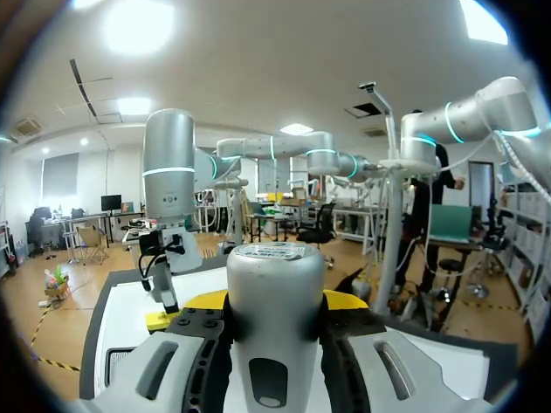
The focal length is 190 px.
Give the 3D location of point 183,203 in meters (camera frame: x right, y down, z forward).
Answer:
(-0.149, -0.005, 0.274)

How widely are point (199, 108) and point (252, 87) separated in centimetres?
118.2

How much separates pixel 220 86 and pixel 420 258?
3944 millimetres

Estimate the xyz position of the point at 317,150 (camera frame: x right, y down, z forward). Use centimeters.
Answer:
(16.8, -22.6, 70.9)

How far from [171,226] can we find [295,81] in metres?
2.691

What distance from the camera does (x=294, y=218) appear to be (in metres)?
2.424

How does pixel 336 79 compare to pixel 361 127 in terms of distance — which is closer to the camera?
pixel 336 79

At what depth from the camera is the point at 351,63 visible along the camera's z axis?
1.598 meters

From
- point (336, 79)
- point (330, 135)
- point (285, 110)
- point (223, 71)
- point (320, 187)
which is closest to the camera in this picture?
point (330, 135)

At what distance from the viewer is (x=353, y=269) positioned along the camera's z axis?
229.6 cm

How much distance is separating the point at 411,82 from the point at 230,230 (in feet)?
10.823

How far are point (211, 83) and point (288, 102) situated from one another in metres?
1.370

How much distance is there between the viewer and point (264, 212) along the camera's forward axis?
8.979 ft

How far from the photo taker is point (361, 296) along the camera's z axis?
1.141 m

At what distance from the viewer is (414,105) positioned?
7.044 ft

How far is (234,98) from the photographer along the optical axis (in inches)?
104.46

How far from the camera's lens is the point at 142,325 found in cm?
28.6

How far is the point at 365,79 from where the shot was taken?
1870mm

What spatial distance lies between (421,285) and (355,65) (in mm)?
2637

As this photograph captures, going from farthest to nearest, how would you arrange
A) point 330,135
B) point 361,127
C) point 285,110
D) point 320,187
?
point 320,187, point 361,127, point 285,110, point 330,135

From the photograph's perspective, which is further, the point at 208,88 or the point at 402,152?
the point at 208,88

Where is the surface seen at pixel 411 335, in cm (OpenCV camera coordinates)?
(29.5, 27.8, 24.2)

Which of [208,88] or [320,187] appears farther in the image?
[320,187]
